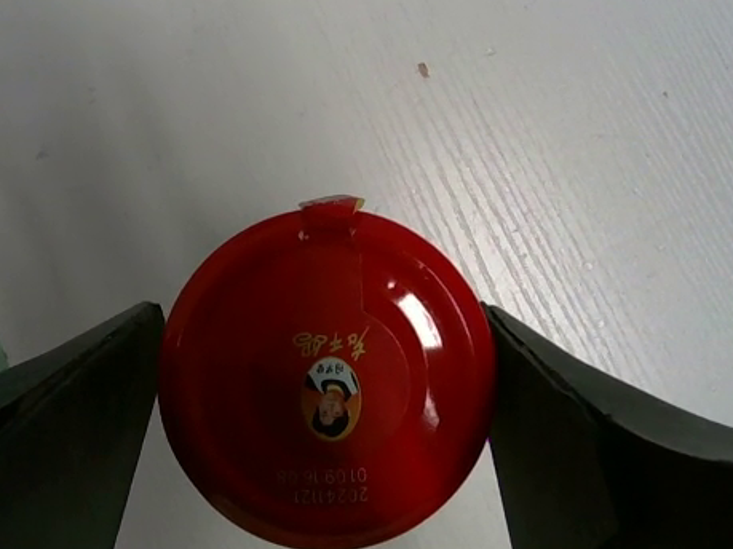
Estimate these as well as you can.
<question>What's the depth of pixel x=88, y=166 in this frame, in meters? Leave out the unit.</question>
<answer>0.255</answer>
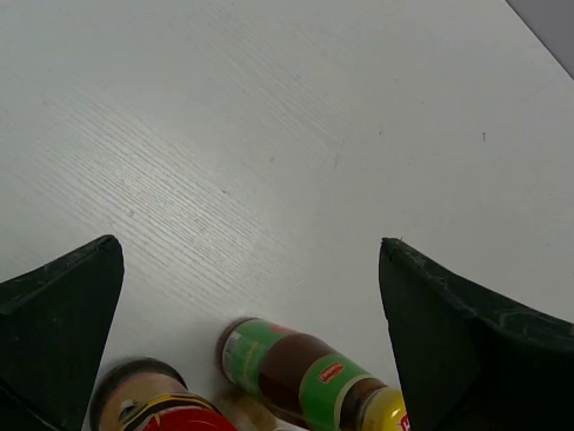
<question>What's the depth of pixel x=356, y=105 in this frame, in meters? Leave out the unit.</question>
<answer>0.433</answer>
